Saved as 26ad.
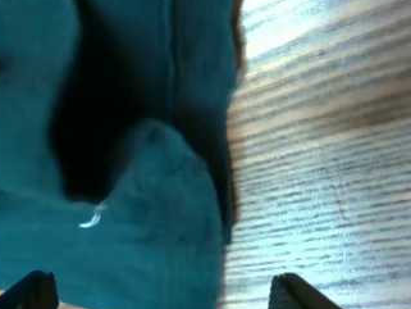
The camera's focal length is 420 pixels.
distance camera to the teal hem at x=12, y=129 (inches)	5.9
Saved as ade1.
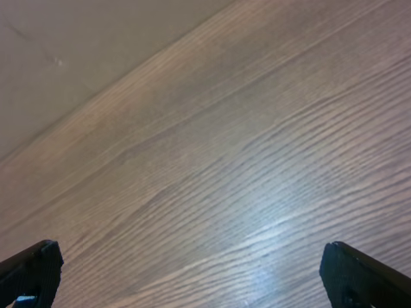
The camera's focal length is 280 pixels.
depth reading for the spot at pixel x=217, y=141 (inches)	17.2
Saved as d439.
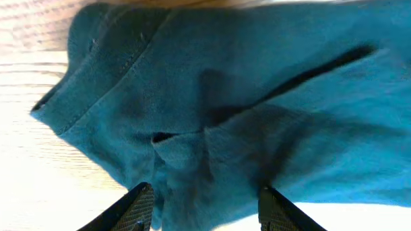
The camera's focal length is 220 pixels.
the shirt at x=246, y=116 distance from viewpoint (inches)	4.2
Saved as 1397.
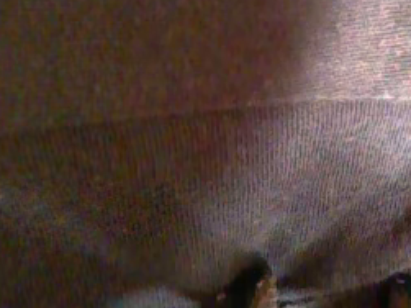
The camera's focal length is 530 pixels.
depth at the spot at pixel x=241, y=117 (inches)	2.8
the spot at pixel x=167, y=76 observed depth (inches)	2.7
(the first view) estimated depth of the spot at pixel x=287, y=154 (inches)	5.2
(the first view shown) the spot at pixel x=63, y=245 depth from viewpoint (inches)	6.9
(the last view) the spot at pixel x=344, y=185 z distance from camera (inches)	3.0
